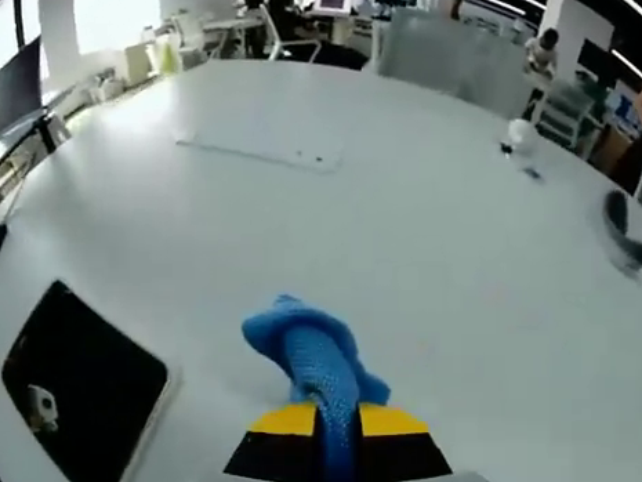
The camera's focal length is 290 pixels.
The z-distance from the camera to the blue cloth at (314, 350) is 10.9 cm.
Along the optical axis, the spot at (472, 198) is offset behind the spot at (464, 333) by 14.7 cm.
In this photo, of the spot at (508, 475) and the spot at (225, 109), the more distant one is the spot at (225, 109).
